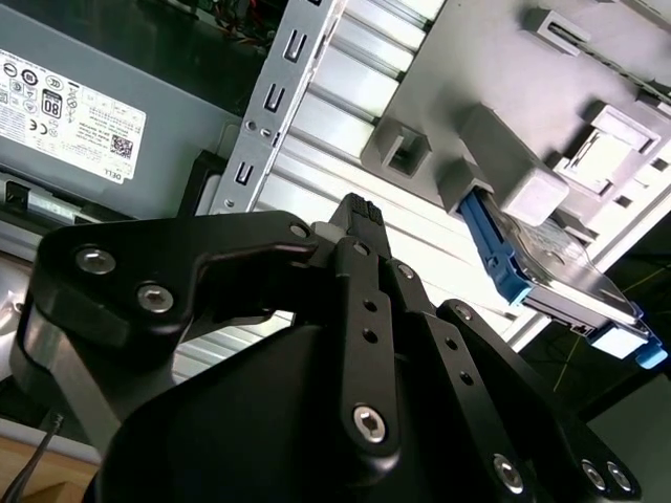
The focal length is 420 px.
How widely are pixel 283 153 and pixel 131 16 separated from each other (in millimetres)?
158

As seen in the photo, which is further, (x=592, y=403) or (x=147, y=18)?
(x=592, y=403)

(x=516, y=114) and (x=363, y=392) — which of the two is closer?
(x=363, y=392)

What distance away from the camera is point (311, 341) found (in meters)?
0.088

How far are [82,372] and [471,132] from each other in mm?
319

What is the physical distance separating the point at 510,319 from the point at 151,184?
397mm

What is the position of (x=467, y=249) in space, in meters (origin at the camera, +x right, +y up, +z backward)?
(0.133, 0.000, -0.414)

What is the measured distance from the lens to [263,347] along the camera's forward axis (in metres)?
0.081

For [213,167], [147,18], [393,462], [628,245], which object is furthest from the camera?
[628,245]

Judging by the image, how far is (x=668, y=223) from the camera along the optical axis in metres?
1.257

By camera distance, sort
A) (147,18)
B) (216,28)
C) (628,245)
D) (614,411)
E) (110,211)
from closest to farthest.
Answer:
(110,211)
(147,18)
(216,28)
(628,245)
(614,411)

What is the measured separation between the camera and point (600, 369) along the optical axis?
165.9 cm

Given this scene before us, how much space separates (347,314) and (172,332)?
0.035 m

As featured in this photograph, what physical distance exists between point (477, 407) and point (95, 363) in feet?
0.222

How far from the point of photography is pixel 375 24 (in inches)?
12.17

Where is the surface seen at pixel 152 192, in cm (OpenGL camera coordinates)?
(-9.5, 3.0, -21.5)

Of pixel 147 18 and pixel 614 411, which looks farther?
pixel 614 411

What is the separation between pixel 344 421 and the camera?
0.204 ft

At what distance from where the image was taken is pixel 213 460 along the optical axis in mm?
57

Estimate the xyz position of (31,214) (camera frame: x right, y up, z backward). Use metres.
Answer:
(-0.157, 0.018, -0.214)

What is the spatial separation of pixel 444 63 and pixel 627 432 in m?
1.984

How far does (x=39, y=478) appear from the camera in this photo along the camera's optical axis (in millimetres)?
916

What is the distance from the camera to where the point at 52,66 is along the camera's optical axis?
184mm
